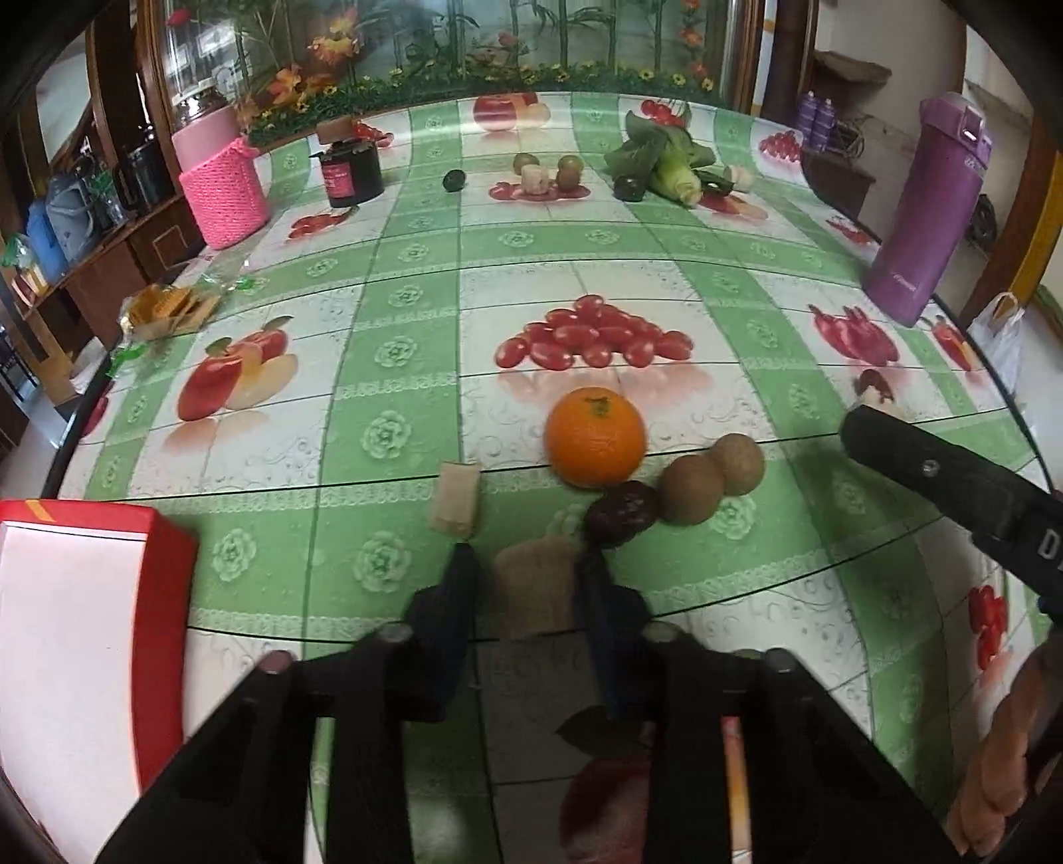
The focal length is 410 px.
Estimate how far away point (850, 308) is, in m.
0.224
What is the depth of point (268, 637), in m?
0.110
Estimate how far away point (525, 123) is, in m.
0.373
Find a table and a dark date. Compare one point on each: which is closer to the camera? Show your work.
Table: at (399, 280), depth ≈ 22.1 cm
Dark date: at (621, 514), depth ≈ 12.3 cm
Compare the depths: 12.3 < 22.1
Answer: dark date
